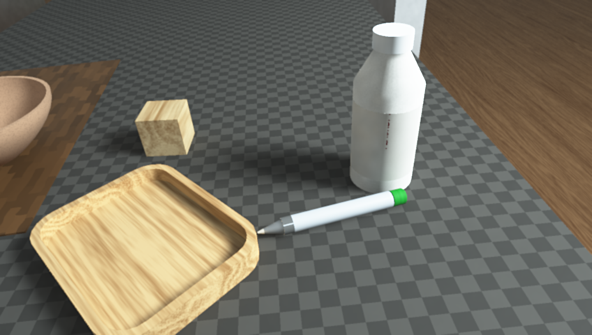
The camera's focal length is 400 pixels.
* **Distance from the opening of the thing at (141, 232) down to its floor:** 0.5 in
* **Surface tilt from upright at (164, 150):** 0°
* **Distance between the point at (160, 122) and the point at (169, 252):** 5.9 in
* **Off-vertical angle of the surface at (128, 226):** 90°
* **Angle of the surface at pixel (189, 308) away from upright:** 0°
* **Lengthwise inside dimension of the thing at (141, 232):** 5.6 in
